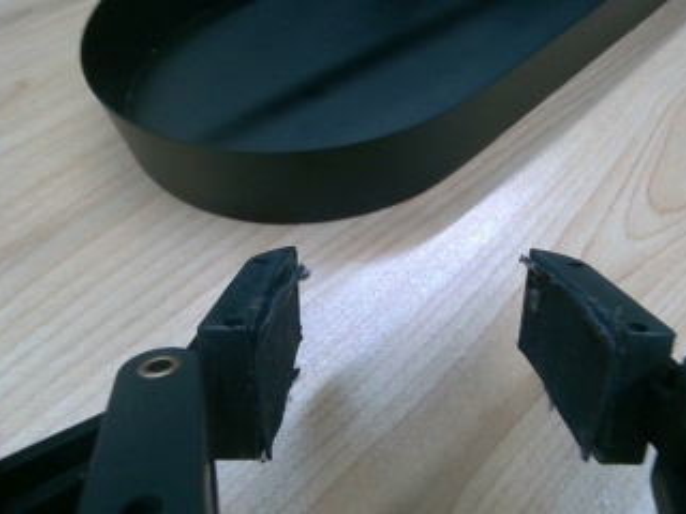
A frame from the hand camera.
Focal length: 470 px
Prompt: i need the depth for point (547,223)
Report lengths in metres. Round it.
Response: Maybe 0.14 m.

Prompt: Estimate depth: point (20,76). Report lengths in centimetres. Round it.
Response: Estimated at 21 cm.

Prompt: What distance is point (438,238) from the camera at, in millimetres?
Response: Its depth is about 141 mm.

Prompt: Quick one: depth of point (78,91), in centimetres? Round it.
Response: About 20 cm from the camera.

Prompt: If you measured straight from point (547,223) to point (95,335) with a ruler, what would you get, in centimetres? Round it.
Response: The distance is about 14 cm.

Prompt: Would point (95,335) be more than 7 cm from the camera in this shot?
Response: yep

